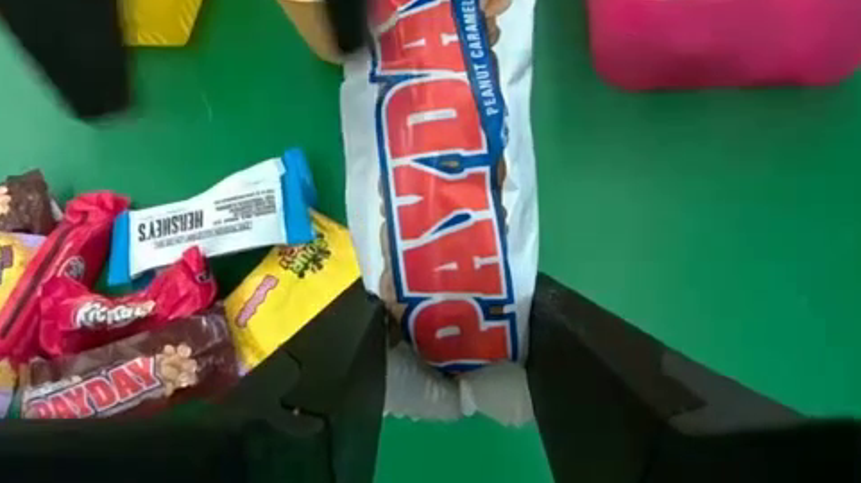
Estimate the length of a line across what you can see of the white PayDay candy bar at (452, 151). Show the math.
Physical size ≈ 3.1 cm
Opposite edges: (347, 146), (532, 156)
Size in the image = √((532 - 347)² + (156 - 146)²) = 185 px
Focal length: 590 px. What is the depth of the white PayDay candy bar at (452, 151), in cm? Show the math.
Depth = focal length · physical size / size in the image = 590 · 3.1 / 185 = 9.9 cm
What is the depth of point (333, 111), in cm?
28.7
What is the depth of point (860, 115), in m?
0.244
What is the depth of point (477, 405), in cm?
10.2
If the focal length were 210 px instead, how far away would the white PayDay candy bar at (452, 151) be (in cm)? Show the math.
Depth = focal length · physical size / size in the image = 210 · 3.1 / 185 = 3.5 cm
